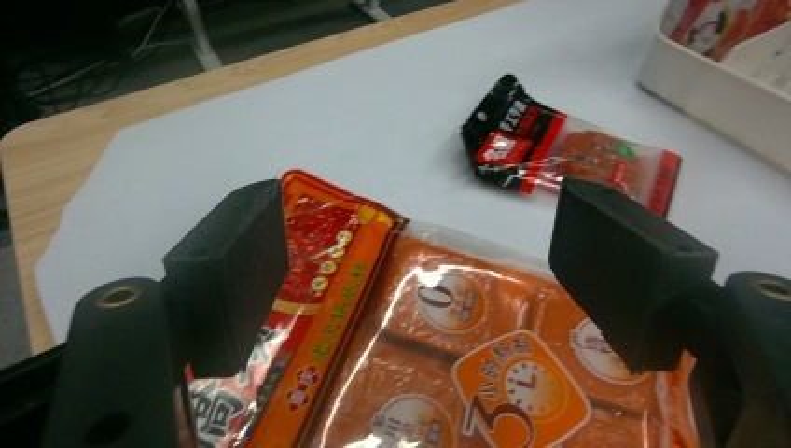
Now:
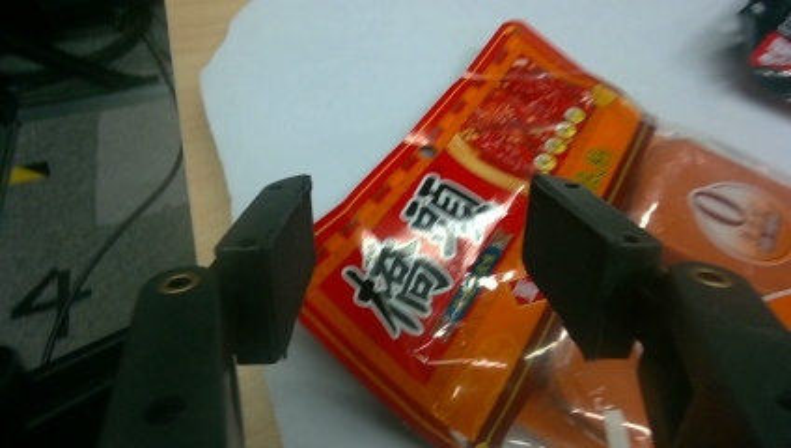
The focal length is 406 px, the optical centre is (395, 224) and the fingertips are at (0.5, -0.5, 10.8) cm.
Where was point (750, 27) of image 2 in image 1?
[473, 132]
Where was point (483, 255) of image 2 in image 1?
[270, 375]
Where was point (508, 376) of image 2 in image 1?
out of view
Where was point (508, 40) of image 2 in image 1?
[290, 185]
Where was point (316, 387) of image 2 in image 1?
out of view
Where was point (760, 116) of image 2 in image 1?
[489, 199]
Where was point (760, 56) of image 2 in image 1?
[485, 152]
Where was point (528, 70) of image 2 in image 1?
[310, 204]
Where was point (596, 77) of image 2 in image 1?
[363, 198]
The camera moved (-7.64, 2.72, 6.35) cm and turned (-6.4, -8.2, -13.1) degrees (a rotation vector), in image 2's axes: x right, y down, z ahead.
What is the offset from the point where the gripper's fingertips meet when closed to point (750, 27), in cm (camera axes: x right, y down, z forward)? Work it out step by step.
In image 1: (473, 132)
Lens distortion: small
Without the rotation = (473, 132) rotated by (6.4, 8.2, 13.1) degrees = (564, 107)
Disparity in x = 564 − 750 = -186 px
Pixels from centre = 564 − 395 = 169 px
Depth = (focal length × move right − pixels from centre × move ahead) ÷ disparity = (406 × (-7.64) − 169 × 6.35) ÷ (-186) = (-3101.84 − 1073.15) ÷ (-186) = -4174.99 ÷ (-186) = 22.4 cm
Right of the camera ≈ 19.8 cm
Down from the camera ≈ -11.0 cm
From the fingertips = (right, down, depth) − fingertips = (19.8, -11.0, 22.4) − (0.5, -0.5, 10.8) = (19.3, -10.5, 11.6) cm
Between the fingers? no
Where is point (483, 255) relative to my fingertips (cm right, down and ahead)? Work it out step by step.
In image 1: (270, 375)
Lens distortion: small
Without the rotation = (270, 375) rotated by (6.4, 8.2, 13.1) degrees = (310, 298)
Disparity in x = 310 − 483 = -173 px
Pixels from centre = 310 − 395 = -85 px
Depth = (focal length × move right − pixels from centre × move ahead) ÷ disparity = (406 × (-7.64) − (-85) × 6.35) ÷ (-173) = (-3101.84 − (-539.75)) ÷ (-173) = -2562.09 ÷ (-173) = 14.8 cm
Right of the camera = (x − centre x) × depth ÷ focal length = (483 − 395) × 14.8 ÷ 406 = 3.2 cm
Down from the camera = (y − centre y) × depth ÷ focal length = (255 − 224) × 14.8 ÷ 406 = 1.1 cm
From the fingertips = (right, down, depth) − fingertips = (3.2, 1.1, 14.8) − (0.5, -0.5, 10.8) = (2.7, 1.6, 4.0) cm
Between the fingers? no
